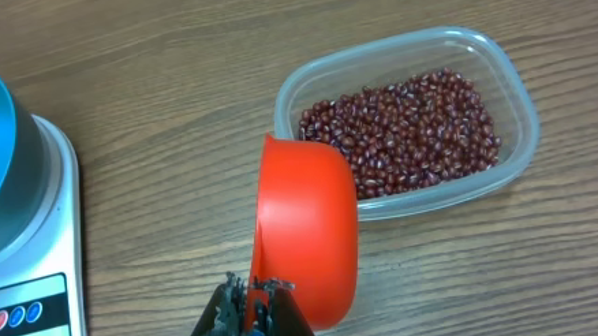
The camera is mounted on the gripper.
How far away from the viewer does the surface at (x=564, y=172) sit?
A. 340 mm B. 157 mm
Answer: A
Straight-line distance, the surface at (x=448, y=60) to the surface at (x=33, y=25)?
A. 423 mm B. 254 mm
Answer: A
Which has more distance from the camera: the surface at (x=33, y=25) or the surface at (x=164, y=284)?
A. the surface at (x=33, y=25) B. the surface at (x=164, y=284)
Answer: A
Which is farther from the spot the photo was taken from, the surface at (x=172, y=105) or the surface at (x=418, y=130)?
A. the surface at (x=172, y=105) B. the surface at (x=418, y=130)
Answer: A
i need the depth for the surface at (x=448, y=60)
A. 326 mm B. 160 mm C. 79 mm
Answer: A
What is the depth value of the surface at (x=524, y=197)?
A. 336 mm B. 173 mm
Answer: A
